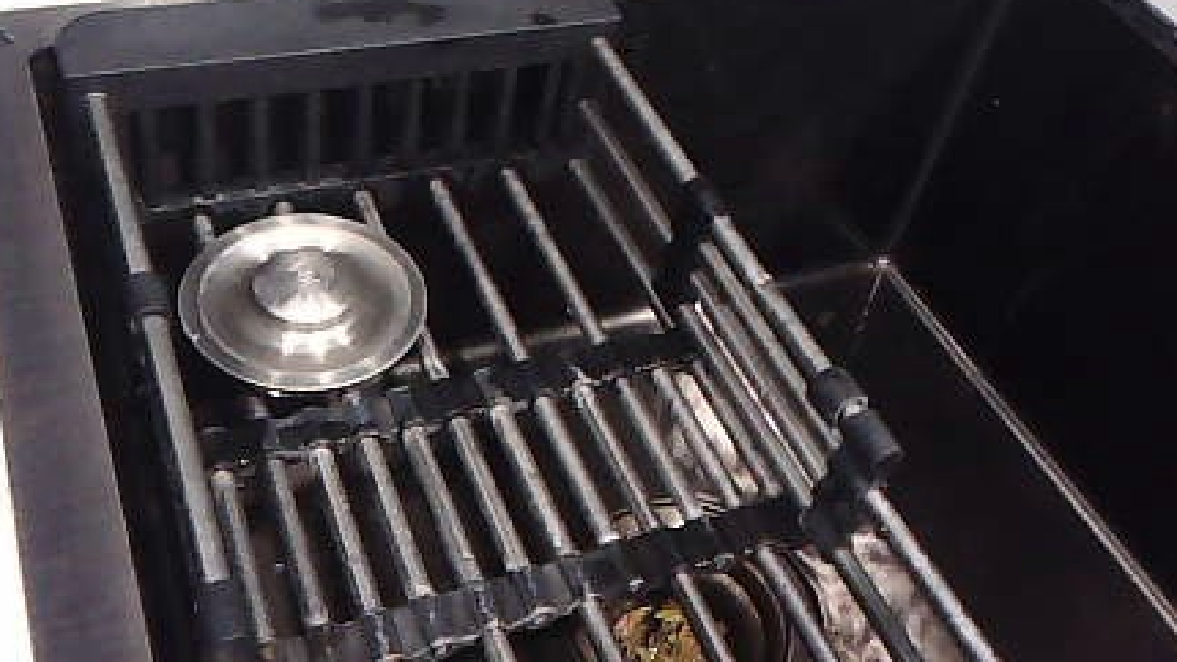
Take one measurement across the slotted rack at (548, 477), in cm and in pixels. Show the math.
True size: about 19.6 cm
Edge pixels: (180, 511), (835, 367)
Apparent size = sqrt((835 - 180)^2 + (511 - 367)^2) = 671 px
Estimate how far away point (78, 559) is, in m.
0.29
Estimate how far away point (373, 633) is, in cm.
36.7
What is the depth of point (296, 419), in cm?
41.7
